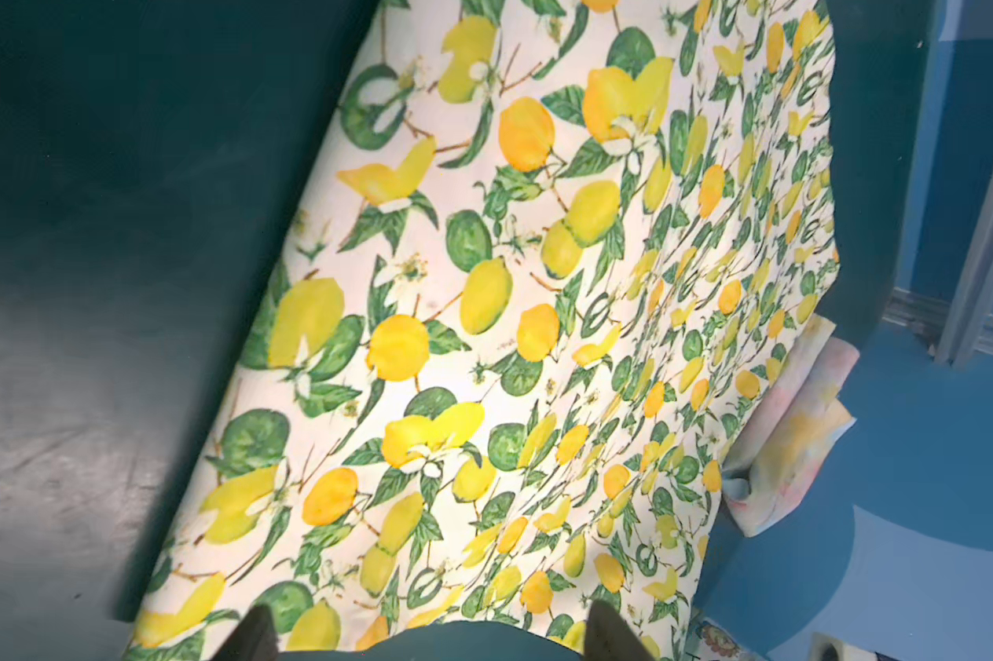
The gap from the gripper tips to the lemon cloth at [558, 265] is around 13.9 cm.
